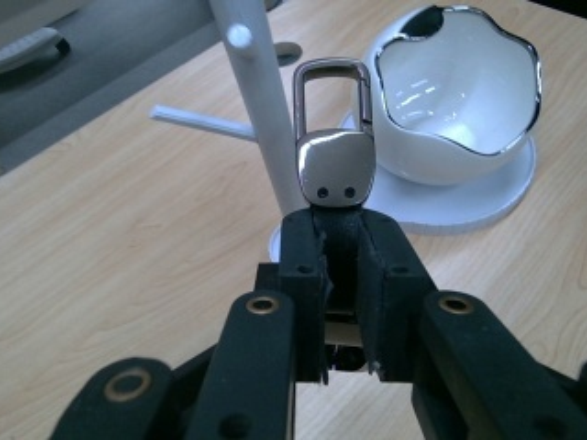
Looking at this photo, what's the depth of the point at (x=573, y=360)?
(A) 25.0 cm
(B) 48.9 cm
A
What distance separates the point at (x=573, y=360) from the short side peg at (x=193, y=120)?
(A) 38.9 cm
(B) 55.8 cm
(C) 80.1 cm
(D) 27.1 cm
D
How far apart, point to point, are the point at (x=244, y=120) and the white peg stand at (x=259, y=118)?
(A) 43.2 cm
(B) 23.3 cm
(C) 80.1 cm
(D) 148.4 cm
B
the depth at the white peg stand at (x=259, y=118)?
(A) 12.3 cm
(B) 19.2 cm
(C) 29.9 cm
(D) 7.9 cm
B
The point at (x=79, y=312) nearer to the lens than the short side peg at (x=193, y=120)?
(A) No
(B) Yes
A
Estimate how far from the lens the point at (x=250, y=213) is.
(A) 18.2 cm
(B) 34.9 cm
B
Based on this photo, what's the distance between the point at (x=586, y=228) and the point at (x=79, y=312)?
(A) 40.0 cm
(B) 334.4 cm
(C) 81.2 cm
(D) 164.8 cm
A
whats closer to the camera the point at (x=448, y=297) or the point at (x=244, y=120)
(A) the point at (x=244, y=120)
(B) the point at (x=448, y=297)
B
